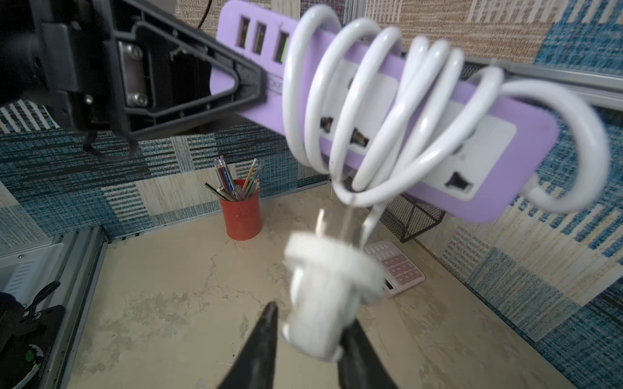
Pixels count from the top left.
Determine if the red pen cup is positioned left of the end effector.
=> Yes
Tell me the along-axis distance from the gripper's tips to the red pen cup. Give it in inches.
=> Around 14.8 inches
